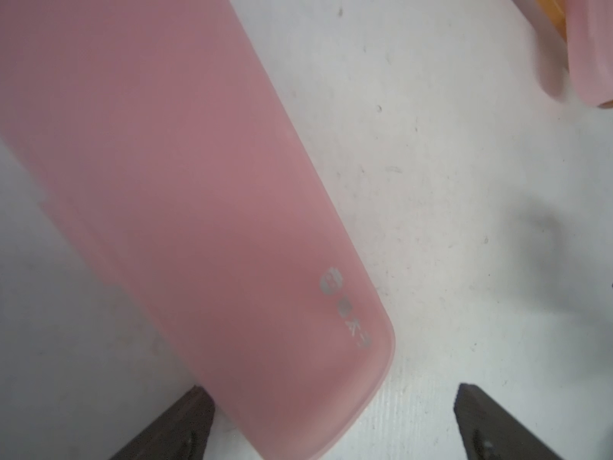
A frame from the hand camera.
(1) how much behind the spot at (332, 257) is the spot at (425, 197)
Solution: 3.3 cm
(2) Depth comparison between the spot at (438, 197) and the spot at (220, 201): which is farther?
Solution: the spot at (438, 197)
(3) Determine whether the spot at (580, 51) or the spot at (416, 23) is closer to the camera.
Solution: the spot at (416, 23)
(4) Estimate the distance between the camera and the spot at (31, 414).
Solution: 7.5 cm
